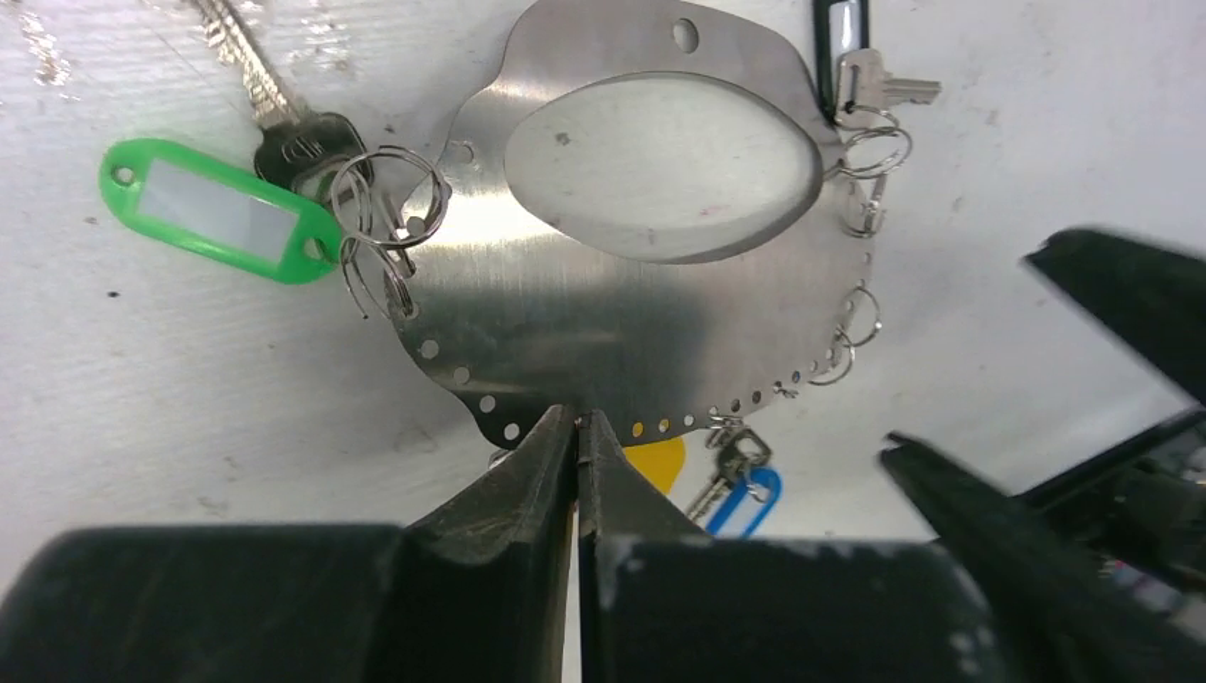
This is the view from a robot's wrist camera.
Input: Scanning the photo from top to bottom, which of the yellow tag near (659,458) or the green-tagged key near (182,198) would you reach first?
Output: The green-tagged key.
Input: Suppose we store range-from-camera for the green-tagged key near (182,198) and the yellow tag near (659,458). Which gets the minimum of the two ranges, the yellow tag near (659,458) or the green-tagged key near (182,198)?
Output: The green-tagged key.
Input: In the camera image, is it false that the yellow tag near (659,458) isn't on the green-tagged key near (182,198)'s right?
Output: Yes.
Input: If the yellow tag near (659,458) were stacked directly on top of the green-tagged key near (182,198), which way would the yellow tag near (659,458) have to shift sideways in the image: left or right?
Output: Left.
